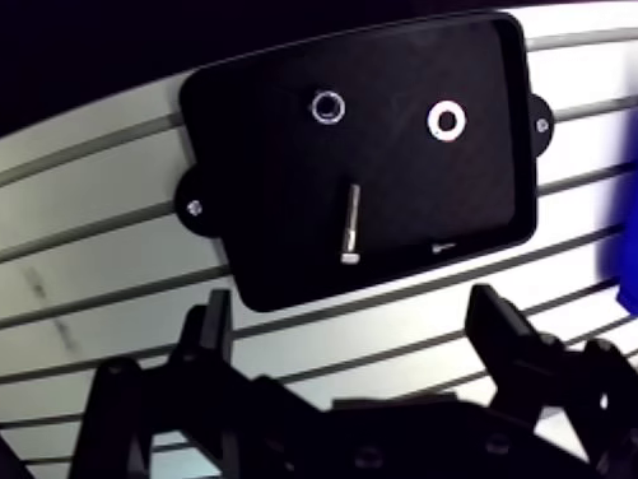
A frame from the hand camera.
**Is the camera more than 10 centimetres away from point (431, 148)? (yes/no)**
yes

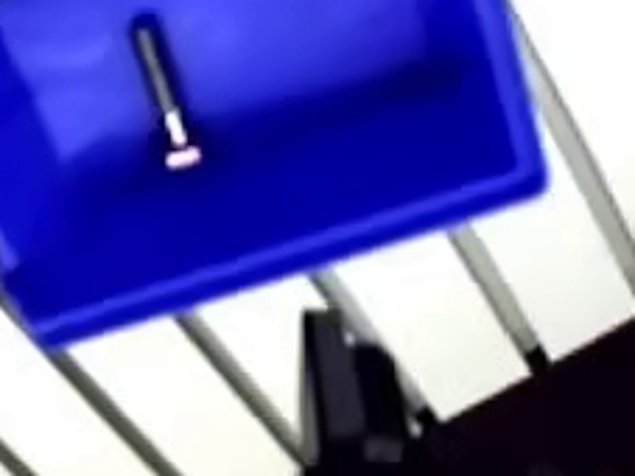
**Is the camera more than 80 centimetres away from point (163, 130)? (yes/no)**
no

